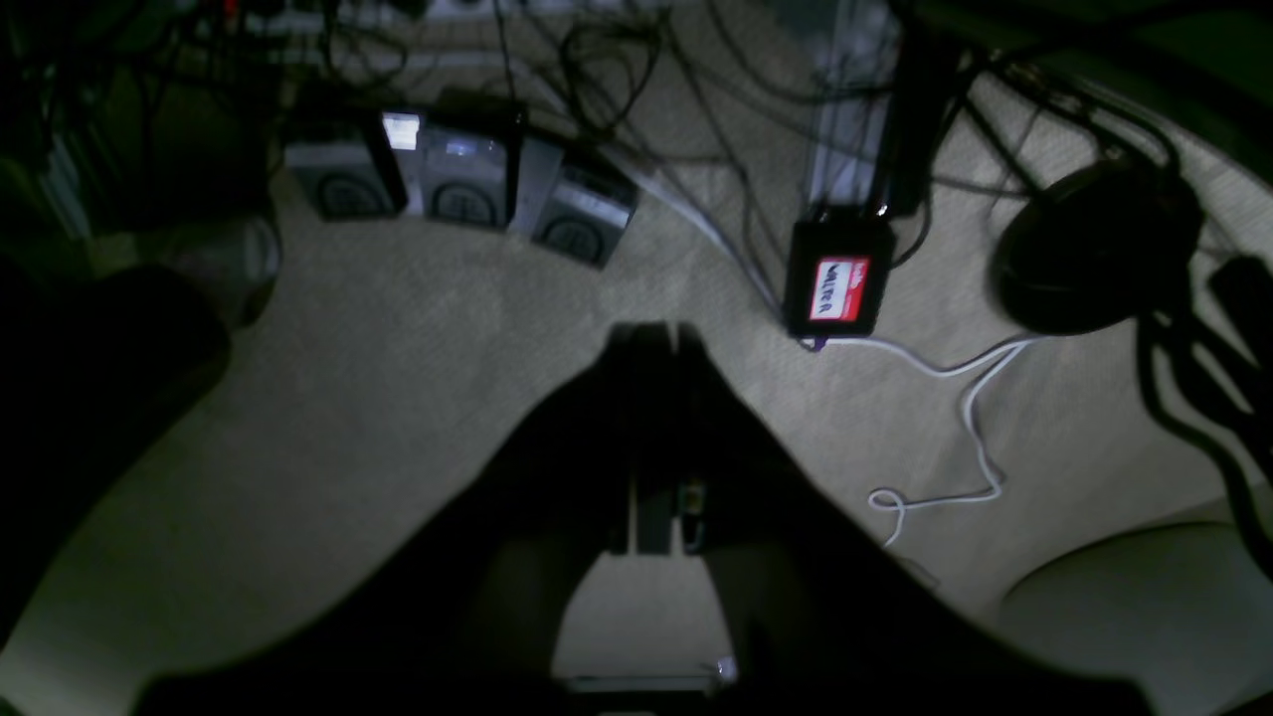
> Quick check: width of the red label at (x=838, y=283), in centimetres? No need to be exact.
5
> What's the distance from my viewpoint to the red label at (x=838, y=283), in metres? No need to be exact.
0.53
